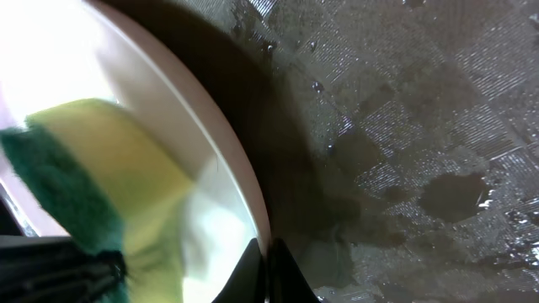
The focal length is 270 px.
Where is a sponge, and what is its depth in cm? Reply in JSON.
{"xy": [104, 179], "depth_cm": 9.5}
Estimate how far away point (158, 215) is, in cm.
11.1
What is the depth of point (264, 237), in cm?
8.6
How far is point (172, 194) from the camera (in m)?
0.107
